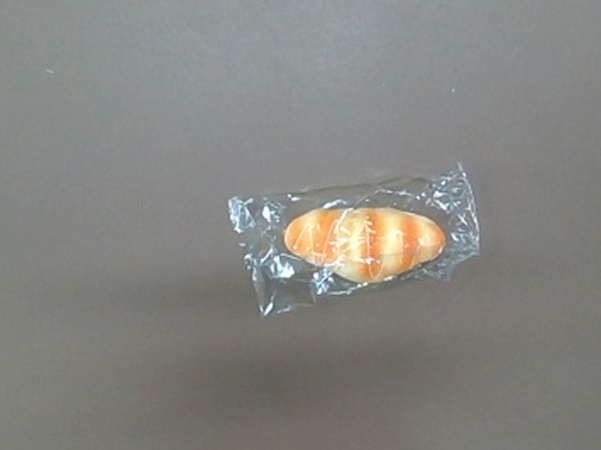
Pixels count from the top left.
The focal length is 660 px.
The distance between the lens and the point at <422, 263> is 55.2 cm.
The estimated distance from the point at <422, 263> to the point at <175, 208> is 21.4 cm.
The point at <36, 242> sits 56.6 cm from the camera.
Taking depth into account, the point at <303, 21> and the point at <314, 263> are 19.8 cm apart.
In camera coordinates, the point at <175, 208> has a depth of 56.1 cm.
